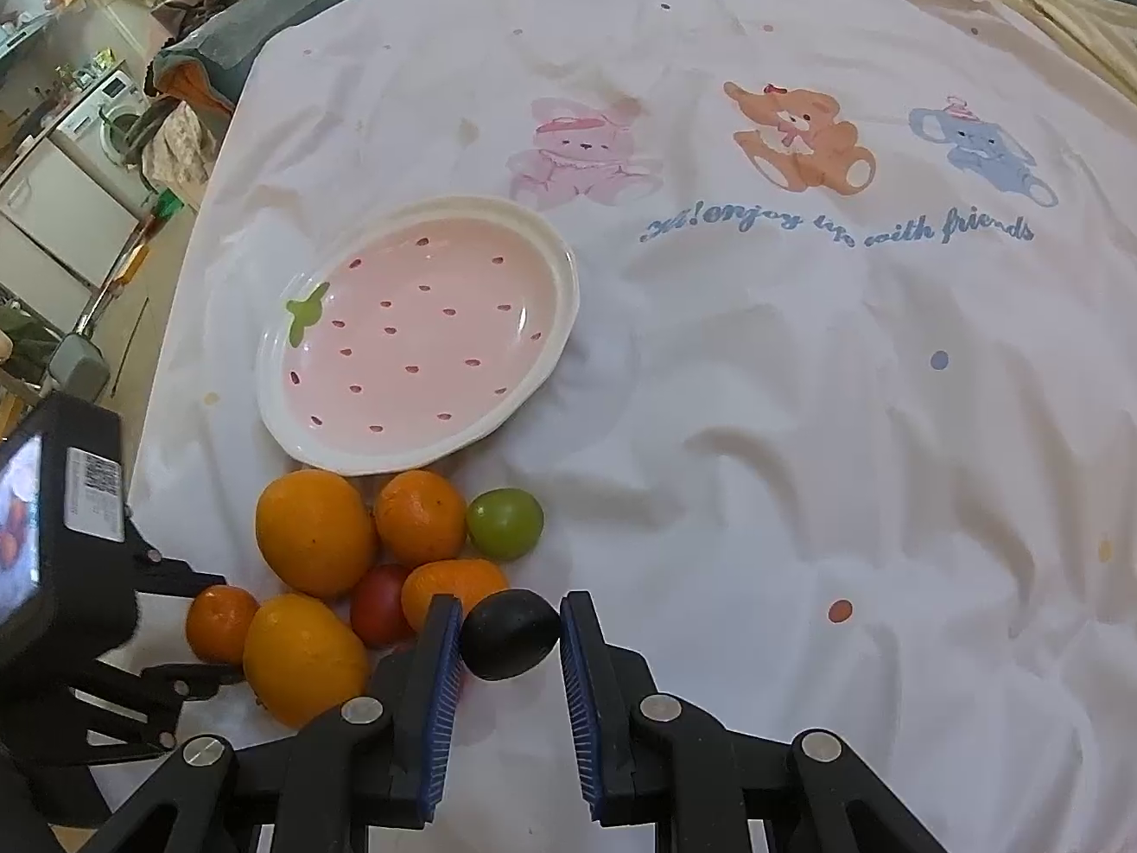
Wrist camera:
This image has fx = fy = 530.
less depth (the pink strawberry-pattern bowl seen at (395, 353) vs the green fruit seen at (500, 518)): green fruit
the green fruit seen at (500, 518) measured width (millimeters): 32
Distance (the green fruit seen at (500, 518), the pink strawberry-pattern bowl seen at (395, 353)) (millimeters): 139
